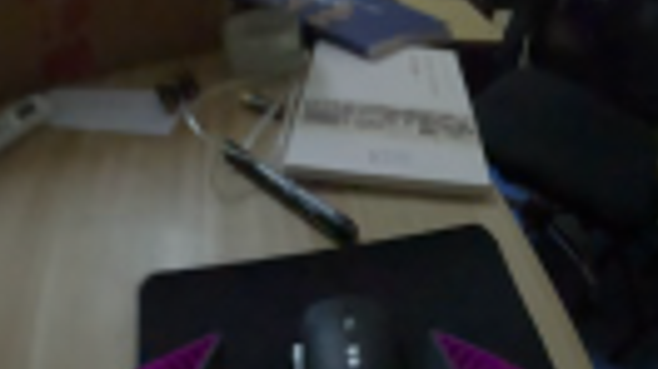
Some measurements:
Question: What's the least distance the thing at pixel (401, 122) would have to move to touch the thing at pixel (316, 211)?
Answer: ~1.0 cm

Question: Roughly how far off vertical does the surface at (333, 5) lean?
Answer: ~85°

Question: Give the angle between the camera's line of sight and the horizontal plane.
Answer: ~44°

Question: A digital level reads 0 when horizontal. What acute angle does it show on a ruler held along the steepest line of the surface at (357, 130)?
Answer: ~1°

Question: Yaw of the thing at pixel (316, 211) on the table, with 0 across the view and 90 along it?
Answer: ~40°

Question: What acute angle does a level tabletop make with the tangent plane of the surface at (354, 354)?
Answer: ~4°

